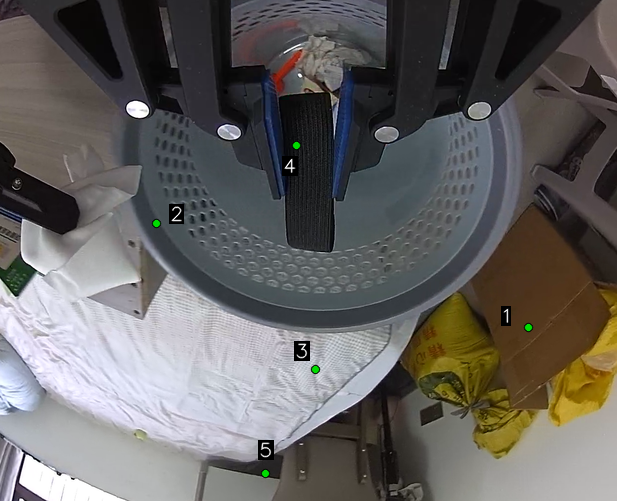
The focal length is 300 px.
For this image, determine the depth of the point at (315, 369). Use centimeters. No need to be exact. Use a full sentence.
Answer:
The distance from the camera to the point at (315, 369) is 51 cm.
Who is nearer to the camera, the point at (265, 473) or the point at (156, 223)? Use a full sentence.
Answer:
Comparing how far the point at (265, 473) and the point at (156, 223) are from the camera, the nearer is the point at (156, 223).
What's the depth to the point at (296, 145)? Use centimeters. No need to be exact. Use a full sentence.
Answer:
The point at (296, 145) lies at roughly 11 cm from the camera.
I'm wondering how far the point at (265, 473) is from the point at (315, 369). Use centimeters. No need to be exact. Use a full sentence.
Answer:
The 3D distance between the point at (315, 369) and the point at (265, 473) comes to 104 cm.
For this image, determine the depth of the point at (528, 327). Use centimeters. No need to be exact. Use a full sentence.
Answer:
From the viewpoint of this photo, the point at (528, 327) is 69 cm away.
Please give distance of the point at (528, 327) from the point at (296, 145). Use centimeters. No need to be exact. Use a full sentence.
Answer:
The actual distance between the point at (528, 327) and the point at (296, 145) is close to 90 cm.
